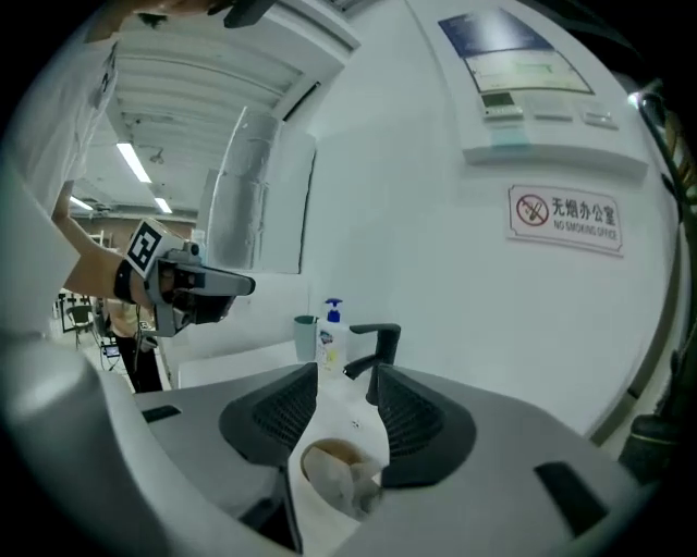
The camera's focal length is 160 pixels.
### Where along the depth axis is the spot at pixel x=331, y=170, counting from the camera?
596 millimetres

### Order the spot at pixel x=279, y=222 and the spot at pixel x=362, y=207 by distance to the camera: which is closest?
the spot at pixel x=362, y=207

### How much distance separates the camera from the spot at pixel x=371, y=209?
458 millimetres

